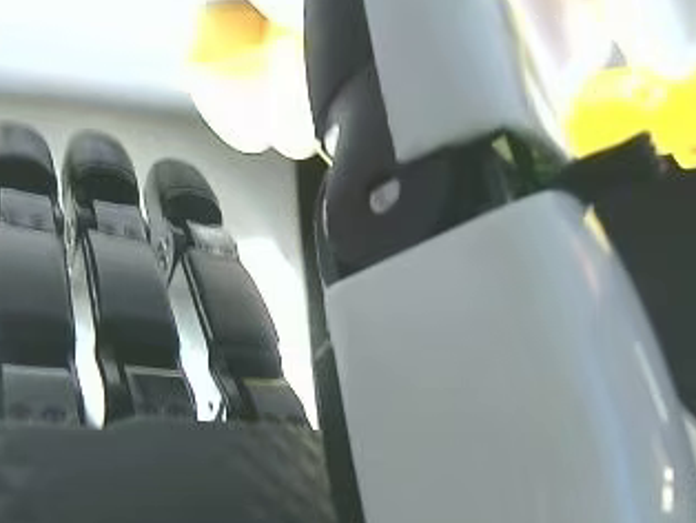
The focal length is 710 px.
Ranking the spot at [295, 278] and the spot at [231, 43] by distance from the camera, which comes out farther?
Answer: The spot at [295, 278]
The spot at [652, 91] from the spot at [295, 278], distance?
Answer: 12.3 in
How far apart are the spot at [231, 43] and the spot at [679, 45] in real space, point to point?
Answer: 6.8 in
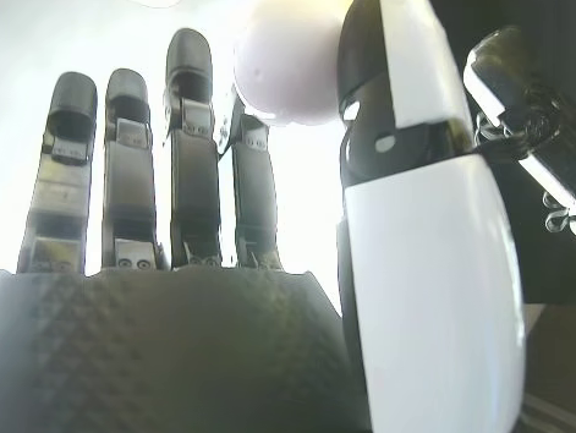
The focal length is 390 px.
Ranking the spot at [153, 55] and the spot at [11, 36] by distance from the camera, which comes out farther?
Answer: The spot at [153, 55]
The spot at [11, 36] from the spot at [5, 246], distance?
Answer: 6.2 in
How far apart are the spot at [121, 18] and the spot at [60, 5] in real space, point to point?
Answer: 1.8 in
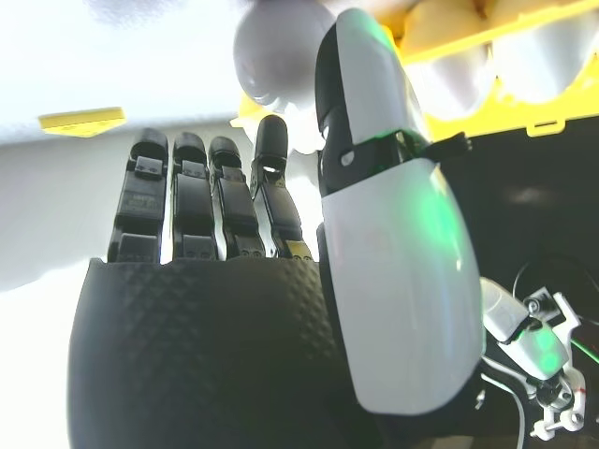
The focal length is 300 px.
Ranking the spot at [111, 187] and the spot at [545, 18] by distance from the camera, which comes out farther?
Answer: The spot at [111, 187]
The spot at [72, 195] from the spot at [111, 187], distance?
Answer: 1.5 in
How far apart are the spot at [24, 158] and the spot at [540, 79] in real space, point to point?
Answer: 15.5 in
